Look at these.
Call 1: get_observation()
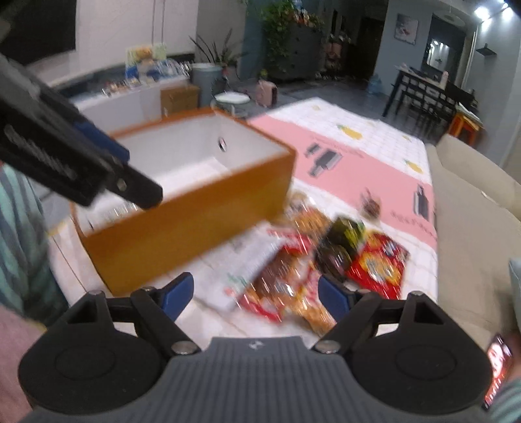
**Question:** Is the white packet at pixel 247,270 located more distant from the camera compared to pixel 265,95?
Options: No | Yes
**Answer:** No

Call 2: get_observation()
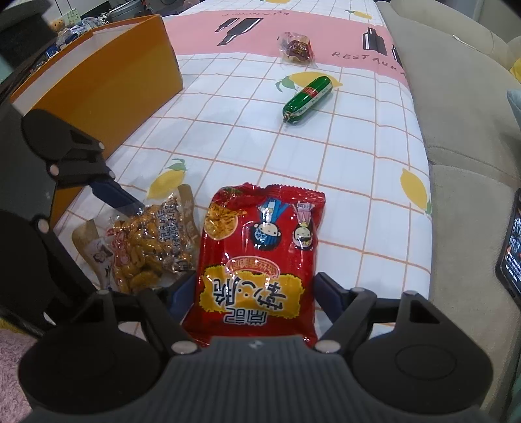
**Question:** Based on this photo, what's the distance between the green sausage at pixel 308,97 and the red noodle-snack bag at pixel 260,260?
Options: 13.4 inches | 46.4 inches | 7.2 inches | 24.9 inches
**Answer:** 7.2 inches

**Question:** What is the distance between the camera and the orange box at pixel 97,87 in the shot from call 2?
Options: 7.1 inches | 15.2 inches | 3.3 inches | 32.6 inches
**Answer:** 7.1 inches

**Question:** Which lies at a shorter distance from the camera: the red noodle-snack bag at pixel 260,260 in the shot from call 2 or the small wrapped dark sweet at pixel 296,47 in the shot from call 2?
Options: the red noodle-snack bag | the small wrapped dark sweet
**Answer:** the red noodle-snack bag

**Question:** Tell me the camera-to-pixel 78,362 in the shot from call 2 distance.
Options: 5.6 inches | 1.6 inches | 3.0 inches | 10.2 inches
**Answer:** 1.6 inches

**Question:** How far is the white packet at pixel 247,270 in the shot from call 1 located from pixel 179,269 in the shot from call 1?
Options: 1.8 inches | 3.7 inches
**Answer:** 3.7 inches

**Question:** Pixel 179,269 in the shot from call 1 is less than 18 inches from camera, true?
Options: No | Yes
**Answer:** Yes

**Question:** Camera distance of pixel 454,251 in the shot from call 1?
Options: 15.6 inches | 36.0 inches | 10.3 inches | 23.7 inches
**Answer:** 15.6 inches

